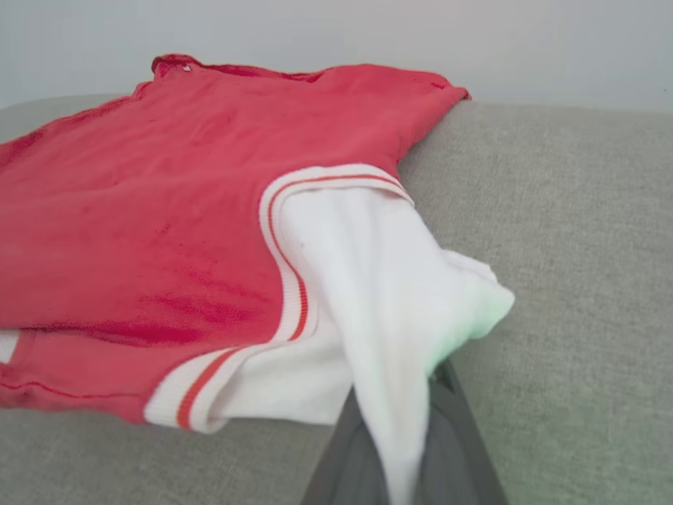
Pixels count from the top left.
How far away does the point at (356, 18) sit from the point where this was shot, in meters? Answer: 0.455 m
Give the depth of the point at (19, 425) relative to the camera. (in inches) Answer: 6.8 in
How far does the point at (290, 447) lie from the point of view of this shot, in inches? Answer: 5.3 in
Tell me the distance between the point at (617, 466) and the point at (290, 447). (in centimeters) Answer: 10.3 cm
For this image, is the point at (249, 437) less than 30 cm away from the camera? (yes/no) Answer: yes
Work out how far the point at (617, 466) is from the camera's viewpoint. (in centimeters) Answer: 11.0 cm
